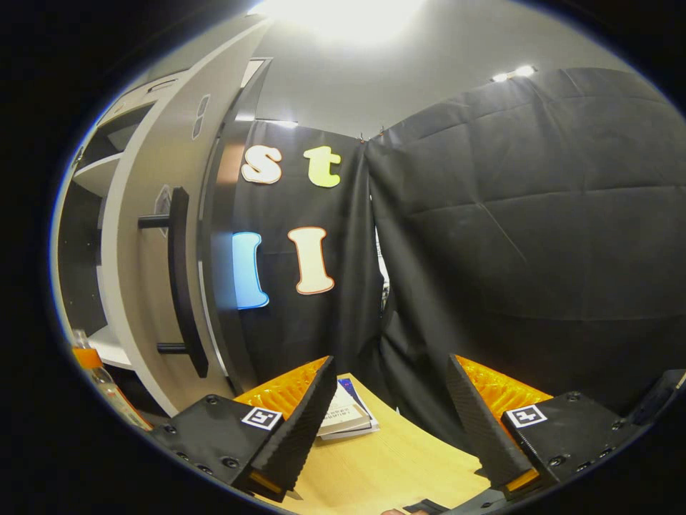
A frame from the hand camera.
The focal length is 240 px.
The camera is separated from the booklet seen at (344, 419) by 17.5 in.
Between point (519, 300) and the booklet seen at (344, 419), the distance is 23.1 in.
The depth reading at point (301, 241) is 37.2 in.
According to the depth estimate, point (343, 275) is 41.0 in from the camera.
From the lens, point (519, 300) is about 18.0 in away.
